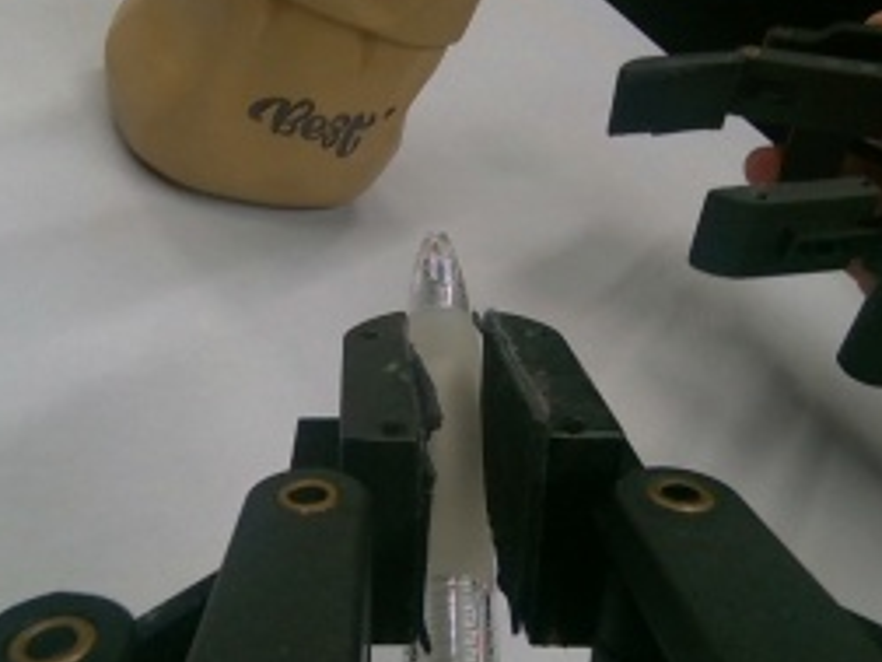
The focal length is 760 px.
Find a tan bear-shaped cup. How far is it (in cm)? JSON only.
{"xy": [278, 43], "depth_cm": 17.2}
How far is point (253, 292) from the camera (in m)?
0.190
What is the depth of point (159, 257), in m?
0.183
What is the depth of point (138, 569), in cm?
13.2
